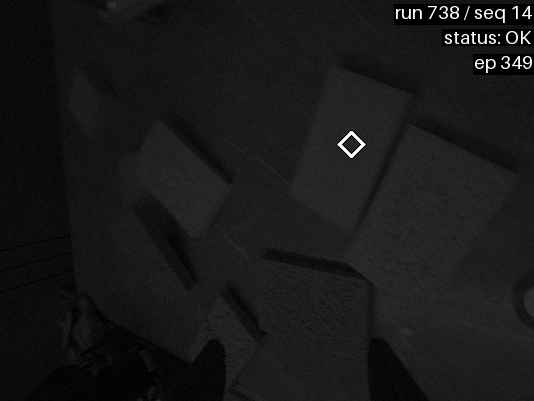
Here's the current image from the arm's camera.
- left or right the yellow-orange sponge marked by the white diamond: Right
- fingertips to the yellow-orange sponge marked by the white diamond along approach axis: 6.7 inches
